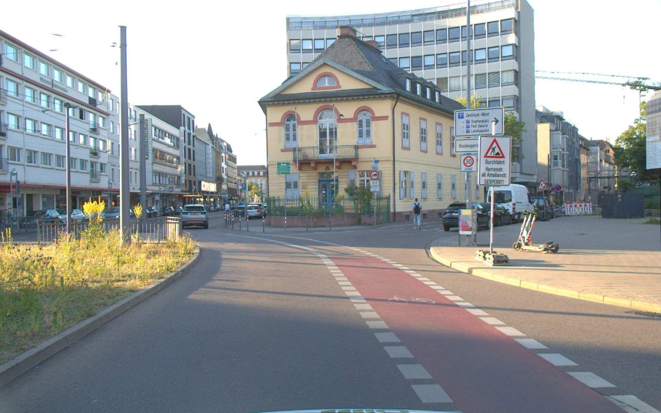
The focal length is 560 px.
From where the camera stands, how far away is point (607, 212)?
1617 inches

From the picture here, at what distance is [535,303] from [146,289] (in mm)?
6819

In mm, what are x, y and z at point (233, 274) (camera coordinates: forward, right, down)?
(12996, -2388, 1578)

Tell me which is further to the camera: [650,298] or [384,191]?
[384,191]

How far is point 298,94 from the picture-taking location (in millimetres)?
41777

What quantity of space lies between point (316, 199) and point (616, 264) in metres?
28.4

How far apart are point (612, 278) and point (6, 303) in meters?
11.4

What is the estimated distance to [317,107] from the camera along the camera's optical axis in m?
41.4

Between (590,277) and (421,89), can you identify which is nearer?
(590,277)

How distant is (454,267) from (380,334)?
816 centimetres

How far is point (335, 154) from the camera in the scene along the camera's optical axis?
1494 inches

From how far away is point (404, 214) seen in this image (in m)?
41.9

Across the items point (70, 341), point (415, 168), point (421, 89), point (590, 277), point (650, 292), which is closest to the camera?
point (70, 341)

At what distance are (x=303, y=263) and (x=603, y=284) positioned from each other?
779cm

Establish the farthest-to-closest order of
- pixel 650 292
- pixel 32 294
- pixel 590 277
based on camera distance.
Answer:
pixel 590 277 > pixel 650 292 > pixel 32 294

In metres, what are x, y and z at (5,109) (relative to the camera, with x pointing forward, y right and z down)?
(47.64, -28.33, -7.68)

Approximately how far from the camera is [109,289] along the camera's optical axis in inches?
350

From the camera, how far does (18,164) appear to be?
50.3m

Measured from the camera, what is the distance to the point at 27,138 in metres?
51.7

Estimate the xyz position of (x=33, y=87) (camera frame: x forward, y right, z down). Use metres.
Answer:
(52.55, -28.56, -10.41)

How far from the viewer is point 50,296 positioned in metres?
8.93

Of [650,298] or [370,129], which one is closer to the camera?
[650,298]

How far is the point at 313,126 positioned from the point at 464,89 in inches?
1597
